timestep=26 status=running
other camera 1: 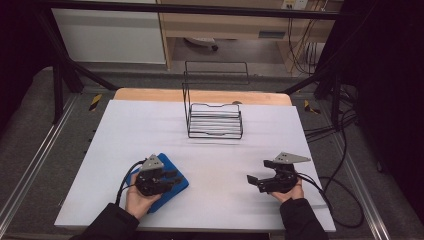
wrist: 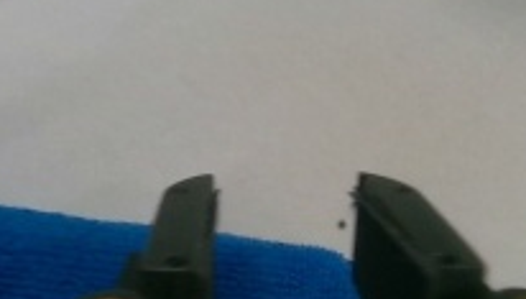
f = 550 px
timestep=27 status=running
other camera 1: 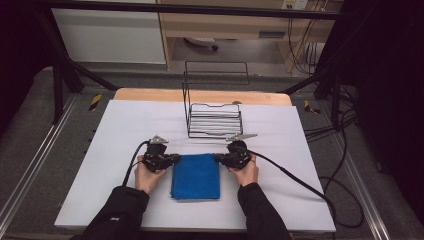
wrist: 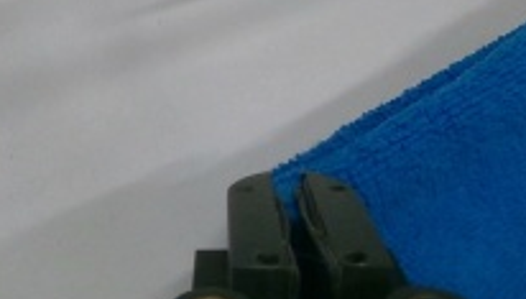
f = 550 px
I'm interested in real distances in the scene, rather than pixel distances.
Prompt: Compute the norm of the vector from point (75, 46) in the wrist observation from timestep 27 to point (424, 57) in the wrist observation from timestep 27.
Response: My estimate is 4.0in.

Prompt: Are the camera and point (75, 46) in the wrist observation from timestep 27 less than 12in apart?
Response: Yes.

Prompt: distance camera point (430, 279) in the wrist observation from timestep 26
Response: About 2.9in from the camera.

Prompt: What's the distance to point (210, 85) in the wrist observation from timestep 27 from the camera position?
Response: The camera is 5.6in from point (210, 85) in the wrist observation from timestep 27.

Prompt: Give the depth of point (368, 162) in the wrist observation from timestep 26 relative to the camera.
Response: The depth is 7.3in.

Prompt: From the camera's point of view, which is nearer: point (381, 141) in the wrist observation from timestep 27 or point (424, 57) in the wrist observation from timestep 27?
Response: Looks like point (381, 141) in the wrist observation from timestep 27.

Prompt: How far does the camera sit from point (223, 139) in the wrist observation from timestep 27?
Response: 5.3in or so.

